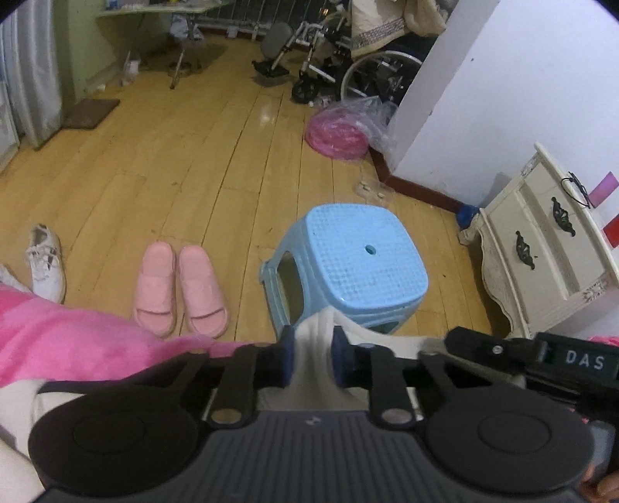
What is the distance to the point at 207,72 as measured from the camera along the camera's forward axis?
1.33 metres

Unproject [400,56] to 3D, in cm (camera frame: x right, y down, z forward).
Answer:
(39.6, -91.2, 97.0)

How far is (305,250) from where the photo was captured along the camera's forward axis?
564mm

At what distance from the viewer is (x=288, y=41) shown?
1130 mm

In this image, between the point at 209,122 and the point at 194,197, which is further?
the point at 209,122

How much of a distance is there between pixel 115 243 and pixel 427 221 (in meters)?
1.14

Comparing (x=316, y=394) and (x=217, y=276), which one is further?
(x=217, y=276)

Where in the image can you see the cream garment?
(313, 333)

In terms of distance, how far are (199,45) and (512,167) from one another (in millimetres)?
2067

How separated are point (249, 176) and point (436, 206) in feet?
2.74

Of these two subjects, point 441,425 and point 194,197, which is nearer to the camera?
point 441,425

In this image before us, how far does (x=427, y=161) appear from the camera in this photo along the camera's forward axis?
1048mm

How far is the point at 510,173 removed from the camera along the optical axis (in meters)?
1.00

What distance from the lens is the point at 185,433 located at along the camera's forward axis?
0.05 m

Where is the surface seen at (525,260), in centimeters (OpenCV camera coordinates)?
(73.0, -2.2, 78.0)

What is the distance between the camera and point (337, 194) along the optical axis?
3.427 ft

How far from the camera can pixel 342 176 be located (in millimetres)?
1114

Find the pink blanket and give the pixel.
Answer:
(77, 341)

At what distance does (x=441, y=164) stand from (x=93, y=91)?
175.0cm
